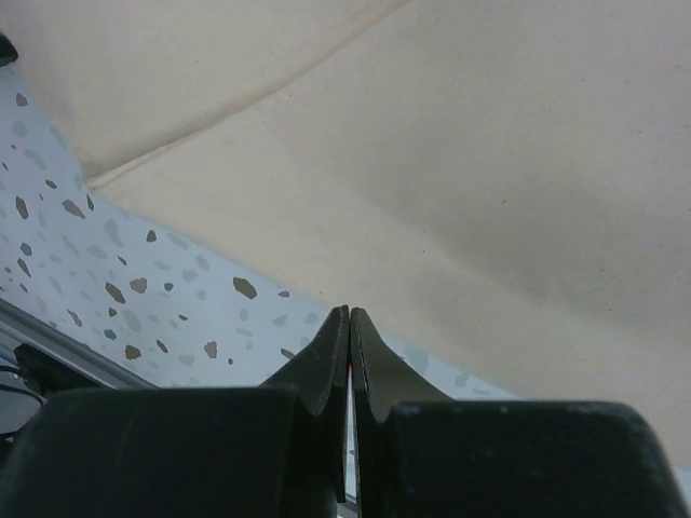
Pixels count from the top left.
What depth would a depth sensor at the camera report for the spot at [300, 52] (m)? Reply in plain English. I'd estimate 0.19m.
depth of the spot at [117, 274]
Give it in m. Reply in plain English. Maybe 0.33m.
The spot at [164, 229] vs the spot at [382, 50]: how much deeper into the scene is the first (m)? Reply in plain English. By about 0.11m.
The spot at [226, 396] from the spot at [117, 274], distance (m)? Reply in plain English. Around 0.34m, point to point.
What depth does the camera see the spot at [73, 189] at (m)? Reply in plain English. It's about 0.30m away.
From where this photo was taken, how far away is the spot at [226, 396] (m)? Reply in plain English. 0.03m from the camera.
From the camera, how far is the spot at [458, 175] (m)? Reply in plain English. About 0.19m from the camera.
